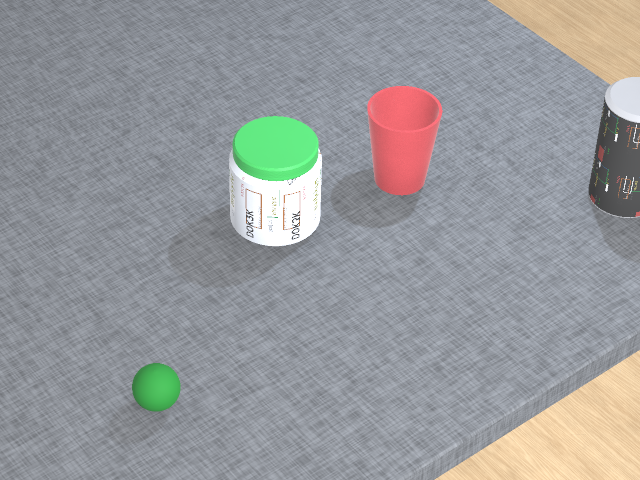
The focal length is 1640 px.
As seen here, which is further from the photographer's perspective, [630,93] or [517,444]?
[517,444]

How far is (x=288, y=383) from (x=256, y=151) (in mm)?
214

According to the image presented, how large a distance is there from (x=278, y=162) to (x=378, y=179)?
0.147 m

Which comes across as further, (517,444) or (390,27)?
(517,444)

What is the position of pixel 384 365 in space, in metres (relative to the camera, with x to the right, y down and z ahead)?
(0.055, 0.107, 1.395)

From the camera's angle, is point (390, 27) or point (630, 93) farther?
point (390, 27)

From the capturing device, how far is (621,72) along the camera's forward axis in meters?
2.980

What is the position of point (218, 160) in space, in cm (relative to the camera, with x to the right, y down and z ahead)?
(-9.8, -7.7, 158.7)

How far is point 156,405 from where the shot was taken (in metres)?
1.330

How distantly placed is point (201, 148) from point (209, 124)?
0.124 ft

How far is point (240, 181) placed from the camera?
57.34 inches

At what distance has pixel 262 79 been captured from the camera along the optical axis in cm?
168.3

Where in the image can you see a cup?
(400,148)

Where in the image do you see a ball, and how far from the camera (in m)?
(156, 387), 1.325 m

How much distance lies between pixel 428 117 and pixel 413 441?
0.349 meters

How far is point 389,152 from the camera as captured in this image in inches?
59.64

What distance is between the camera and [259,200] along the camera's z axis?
4.780ft

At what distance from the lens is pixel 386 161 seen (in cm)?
152.6

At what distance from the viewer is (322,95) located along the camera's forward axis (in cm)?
166.6
